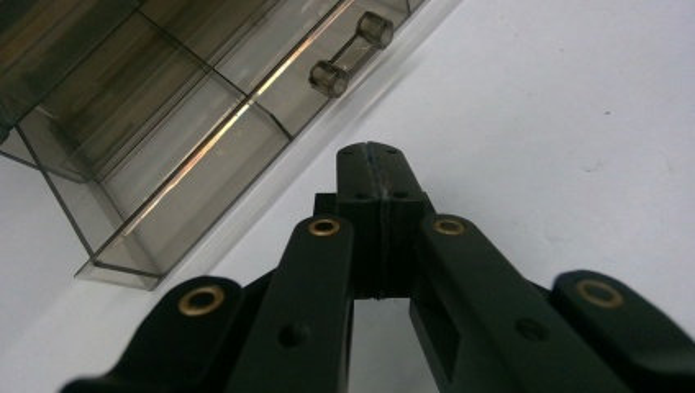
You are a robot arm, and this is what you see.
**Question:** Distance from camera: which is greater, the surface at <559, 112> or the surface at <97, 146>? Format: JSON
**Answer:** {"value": "surface at <97, 146>"}

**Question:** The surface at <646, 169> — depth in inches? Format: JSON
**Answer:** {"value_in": 3.9}

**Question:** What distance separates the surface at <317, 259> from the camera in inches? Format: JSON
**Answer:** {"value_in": 2.6}

